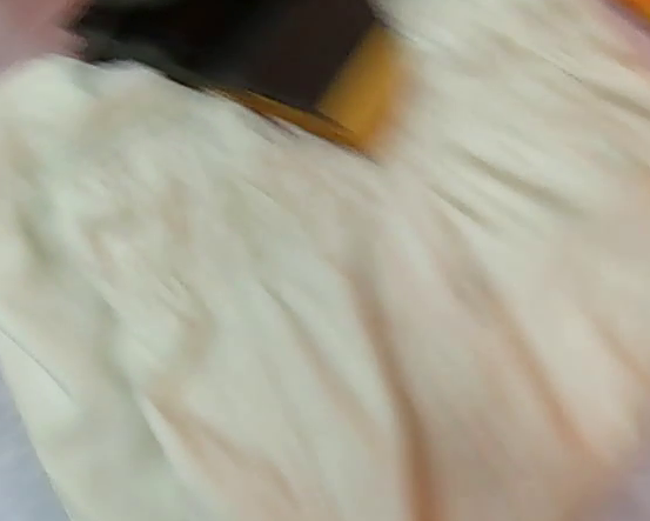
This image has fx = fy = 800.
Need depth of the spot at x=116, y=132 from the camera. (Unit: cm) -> 24.4 centimeters
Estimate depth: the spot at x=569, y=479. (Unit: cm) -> 24.1 centimeters
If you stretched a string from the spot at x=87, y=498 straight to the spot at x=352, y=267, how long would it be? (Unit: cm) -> 10.8 centimeters
